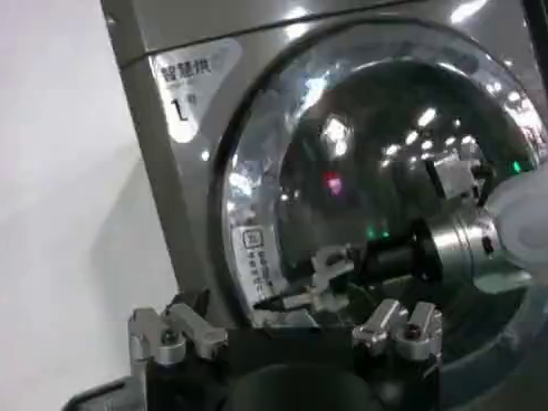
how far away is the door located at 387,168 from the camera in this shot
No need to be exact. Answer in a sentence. The z-distance from the camera to the door located at 387,168 is 59 cm.
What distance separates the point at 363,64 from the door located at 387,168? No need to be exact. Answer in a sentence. The estimated distance from the door located at 387,168 to the point at 363,64 is 16 cm.
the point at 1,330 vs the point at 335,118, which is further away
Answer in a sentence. Seen from the camera, of the point at 1,330 and the point at 335,118 the further one is the point at 1,330.
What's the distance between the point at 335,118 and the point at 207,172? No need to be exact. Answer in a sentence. Measured point to point, the point at 335,118 and the point at 207,172 are 21 cm apart.
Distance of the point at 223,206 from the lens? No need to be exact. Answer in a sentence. The point at 223,206 lies at roughly 50 cm from the camera.
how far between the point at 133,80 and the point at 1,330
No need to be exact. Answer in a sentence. Taking depth into account, the point at 133,80 and the point at 1,330 are 108 cm apart.
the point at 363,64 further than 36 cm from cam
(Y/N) Y
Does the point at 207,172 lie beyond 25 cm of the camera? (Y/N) Y
